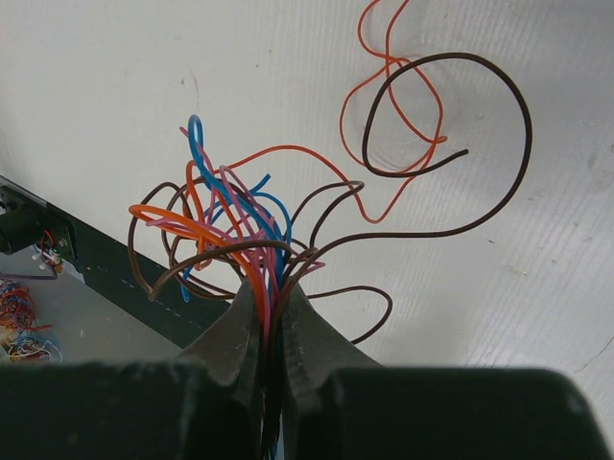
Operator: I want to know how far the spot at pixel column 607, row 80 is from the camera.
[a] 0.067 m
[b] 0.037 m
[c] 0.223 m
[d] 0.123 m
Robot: c
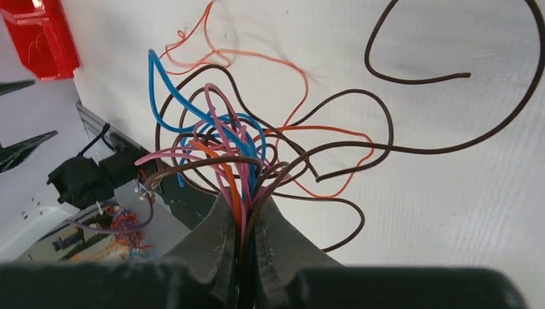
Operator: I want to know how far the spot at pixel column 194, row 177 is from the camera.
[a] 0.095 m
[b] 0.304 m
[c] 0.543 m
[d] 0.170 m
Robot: c
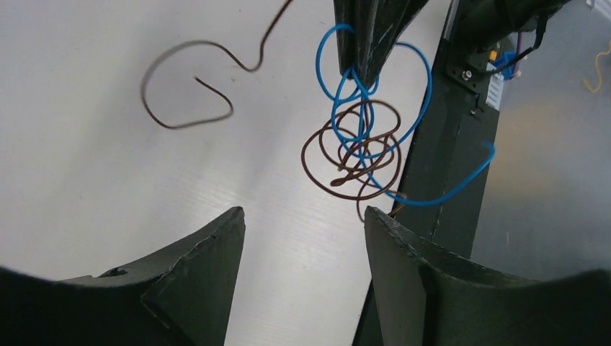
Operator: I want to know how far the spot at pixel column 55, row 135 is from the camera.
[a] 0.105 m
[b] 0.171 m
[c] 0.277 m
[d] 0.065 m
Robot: c
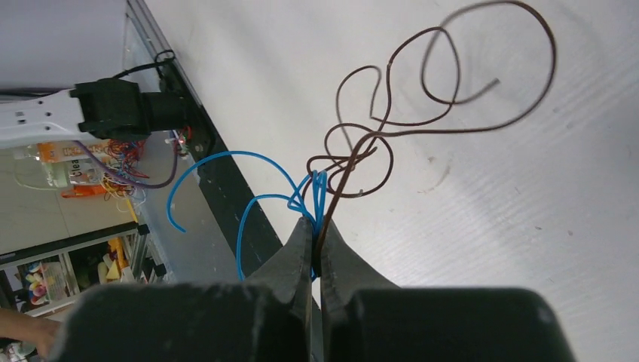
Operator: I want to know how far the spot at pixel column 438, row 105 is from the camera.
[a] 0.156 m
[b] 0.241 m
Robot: b
